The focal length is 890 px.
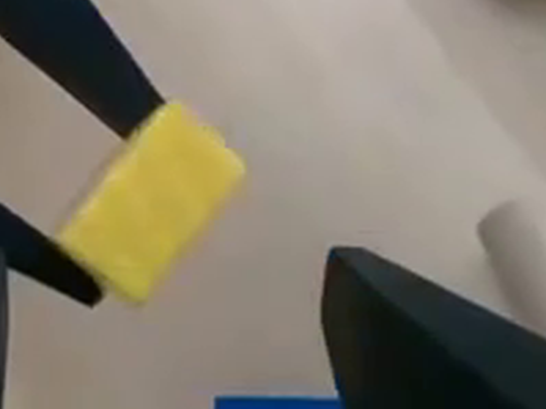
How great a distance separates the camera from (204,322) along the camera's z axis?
302mm

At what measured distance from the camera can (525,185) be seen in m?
0.28

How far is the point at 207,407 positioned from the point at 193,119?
162 millimetres

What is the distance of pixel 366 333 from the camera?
10.5 centimetres

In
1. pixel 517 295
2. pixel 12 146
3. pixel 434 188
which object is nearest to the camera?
pixel 517 295

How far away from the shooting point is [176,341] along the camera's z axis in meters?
0.30

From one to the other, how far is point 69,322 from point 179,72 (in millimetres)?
102

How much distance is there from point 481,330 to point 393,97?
22.4 cm

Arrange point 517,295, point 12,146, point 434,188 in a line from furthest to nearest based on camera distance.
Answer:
point 12,146 → point 434,188 → point 517,295

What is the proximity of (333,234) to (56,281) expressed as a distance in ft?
0.50

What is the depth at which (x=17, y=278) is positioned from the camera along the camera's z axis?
0.34m

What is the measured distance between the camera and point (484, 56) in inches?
11.72

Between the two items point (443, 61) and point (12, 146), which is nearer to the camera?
point (443, 61)

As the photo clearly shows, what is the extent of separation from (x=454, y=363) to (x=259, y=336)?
0.694 feet

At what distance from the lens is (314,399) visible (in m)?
0.26

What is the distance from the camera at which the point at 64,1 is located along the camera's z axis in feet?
0.49

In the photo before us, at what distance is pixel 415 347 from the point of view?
0.09m

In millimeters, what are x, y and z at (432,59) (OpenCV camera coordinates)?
(50, -48, 303)

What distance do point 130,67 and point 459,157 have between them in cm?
15.6

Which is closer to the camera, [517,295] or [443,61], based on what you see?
[517,295]

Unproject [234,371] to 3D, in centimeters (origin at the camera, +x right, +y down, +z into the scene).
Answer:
(-1.4, 5.3, 29.4)

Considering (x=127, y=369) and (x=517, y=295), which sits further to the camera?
(x=127, y=369)

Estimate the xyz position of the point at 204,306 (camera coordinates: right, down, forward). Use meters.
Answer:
(-0.024, 0.034, 0.304)
